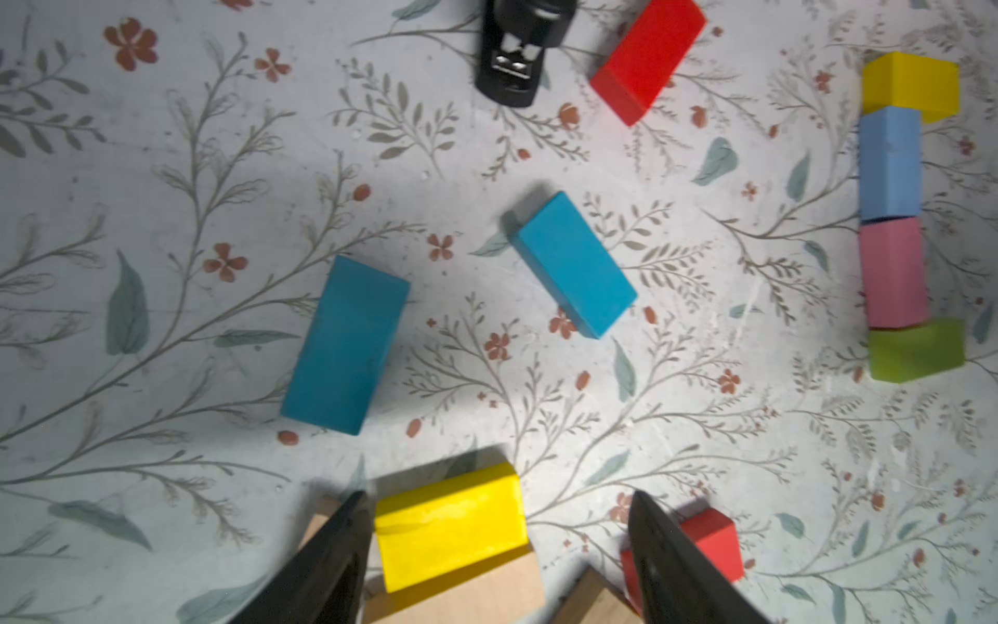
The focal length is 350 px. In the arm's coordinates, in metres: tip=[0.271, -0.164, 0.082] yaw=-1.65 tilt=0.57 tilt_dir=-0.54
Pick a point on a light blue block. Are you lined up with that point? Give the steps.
Light blue block: pixel (348, 343)
Spot straight below the gripper: (459, 435)
Gap right in the image ≈ -0.045 m
Gap up in the image ≈ 0.041 m
Image right, in the arm's axes = (cos(yaw), sin(yaw)) = (cos(-1.65), sin(-1.65)) = (-0.079, -0.997)
Image up, in the arm's axes = (-sin(yaw), cos(yaw)) = (0.997, -0.079)
Move = gap right × image right + gap up × image up = -0.045 × (-0.079, -0.997) + 0.041 × (0.997, -0.079) = (0.044, 0.042) m
New position = tip + move = (0.271, -0.164) + (0.044, 0.042) = (0.315, -0.122) m
Distance to move = √(0.044² + 0.042²) = 0.061 m
Lined up (within 0.02 m)? 0.061 ≥ 0.02, so no
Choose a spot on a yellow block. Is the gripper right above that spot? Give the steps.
Yellow block: pixel (452, 523)
Spot straight below the gripper: (459, 435)
Gap right in the image ≈ -0.006 m
Gap up in the image ≈ -0.029 m
Image right, in the arm's axes = (cos(yaw), sin(yaw)) = (cos(-1.65), sin(-1.65)) = (-0.079, -0.997)
Image up, in the arm's axes = (-sin(yaw), cos(yaw)) = (0.997, -0.079)
Move = gap right × image right + gap up × image up = -0.006 × (-0.079, -0.997) + (-0.029) × (0.997, -0.079) = (-0.028, 0.008) m
New position = tip + move = (0.271, -0.164) + (-0.028, 0.008) = (0.243, -0.156) m
Distance to move = √((-0.028)² + 0.008²) = 0.029 m
Lined up (within 0.02 m)? 0.029 ≥ 0.02, so no
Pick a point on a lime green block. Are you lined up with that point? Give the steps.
Lime green block: pixel (895, 349)
Spot straight below the gripper: (459, 435)
Gap right in the image ≈ 0.264 m
Gap up in the image ≈ 0.031 m
Image right, in the arm's axes = (cos(yaw), sin(yaw)) = (cos(-1.65), sin(-1.65)) = (-0.079, -0.997)
Image up, in the arm's axes = (-sin(yaw), cos(yaw)) = (0.997, -0.079)
Move = gap right × image right + gap up × image up = 0.264 × (-0.079, -0.997) + 0.031 × (0.997, -0.079) = (0.010, -0.266) m
New position = tip + move = (0.271, -0.164) + (0.010, -0.266) = (0.281, -0.430) m
Distance to move = √(0.010² + (-0.266)²) = 0.266 m
Lined up (within 0.02 m)? 0.266 ≥ 0.02, so no
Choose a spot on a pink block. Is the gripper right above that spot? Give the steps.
Pink block: pixel (892, 239)
Spot straight below the gripper: (459, 435)
Gap right in the image ≈ 0.255 m
Gap up in the image ≈ 0.093 m
Image right, in the arm's axes = (cos(yaw), sin(yaw)) = (cos(-1.65), sin(-1.65)) = (-0.079, -0.997)
Image up, in the arm's axes = (-sin(yaw), cos(yaw)) = (0.997, -0.079)
Move = gap right × image right + gap up × image up = 0.255 × (-0.079, -0.997) + 0.093 × (0.997, -0.079) = (0.073, -0.262) m
New position = tip + move = (0.271, -0.164) + (0.073, -0.262) = (0.344, -0.426) m
Distance to move = √(0.073² + (-0.262)²) = 0.272 m
Lined up (within 0.02 m)? 0.272 ≥ 0.02, so no
